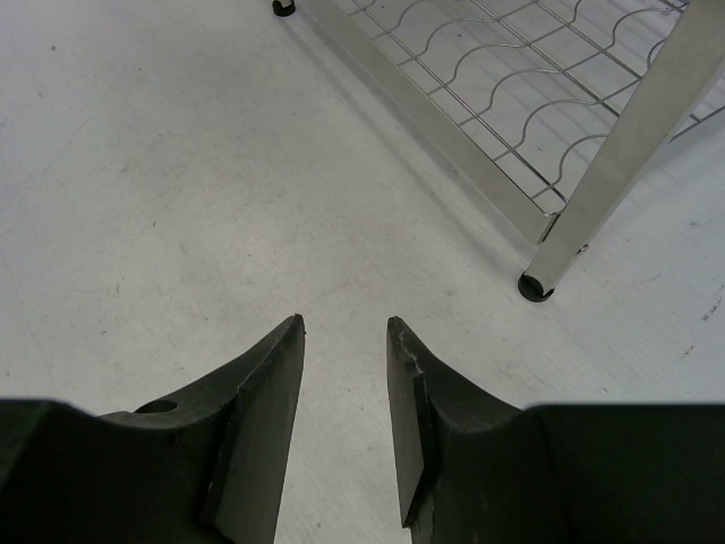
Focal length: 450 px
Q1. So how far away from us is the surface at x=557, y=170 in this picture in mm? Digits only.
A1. 348

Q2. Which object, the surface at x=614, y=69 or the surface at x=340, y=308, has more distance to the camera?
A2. surface at x=614, y=69

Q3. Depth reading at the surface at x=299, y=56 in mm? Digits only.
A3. 426

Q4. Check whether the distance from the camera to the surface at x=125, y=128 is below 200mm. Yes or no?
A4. no

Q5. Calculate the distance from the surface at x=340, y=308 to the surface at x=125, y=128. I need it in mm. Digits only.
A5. 267

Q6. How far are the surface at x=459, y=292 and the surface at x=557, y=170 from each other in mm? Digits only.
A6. 135

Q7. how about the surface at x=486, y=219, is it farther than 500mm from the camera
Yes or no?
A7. no

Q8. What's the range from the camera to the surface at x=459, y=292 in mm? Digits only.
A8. 307

